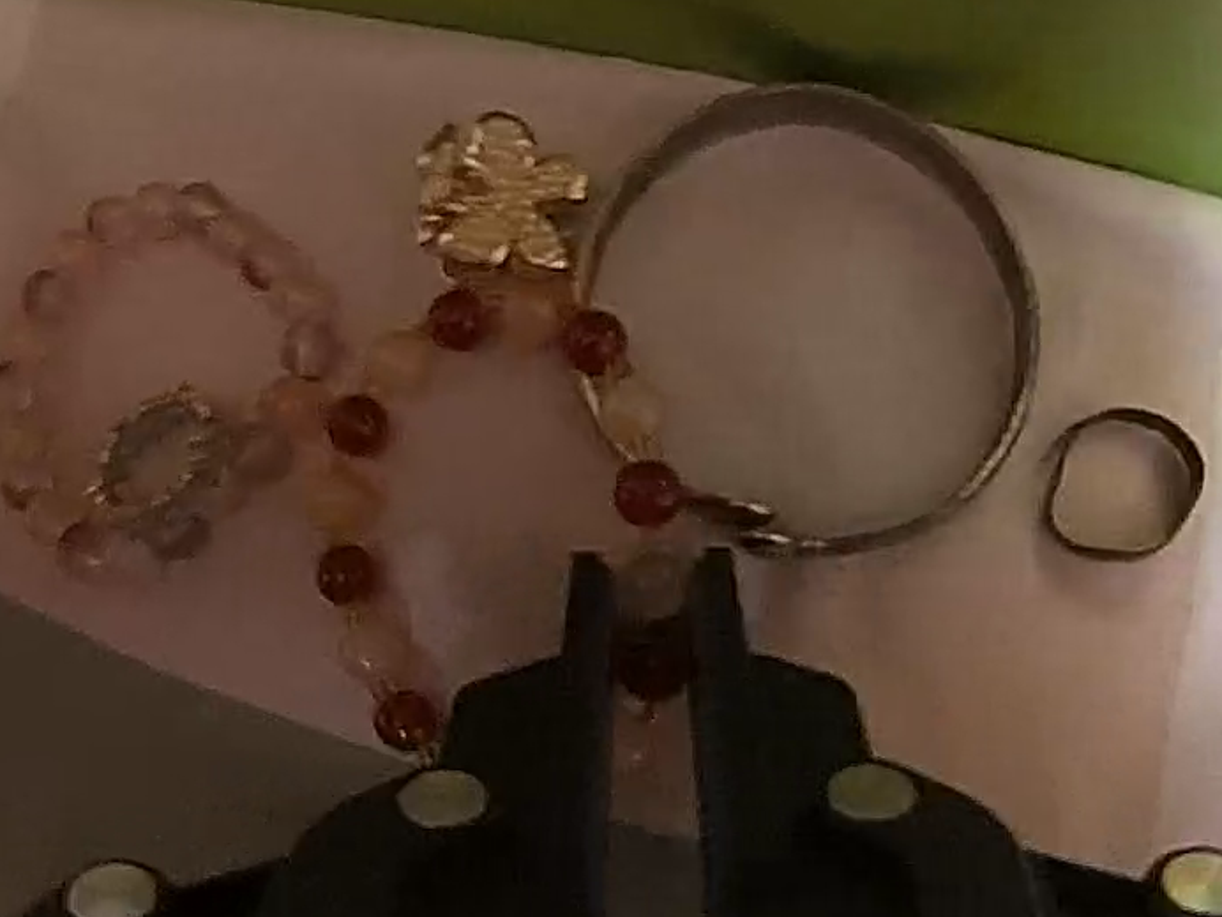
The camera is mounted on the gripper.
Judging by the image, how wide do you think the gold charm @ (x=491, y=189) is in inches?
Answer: 0.8 inches
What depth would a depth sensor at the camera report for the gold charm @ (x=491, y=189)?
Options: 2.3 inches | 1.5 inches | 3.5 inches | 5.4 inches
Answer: 5.4 inches
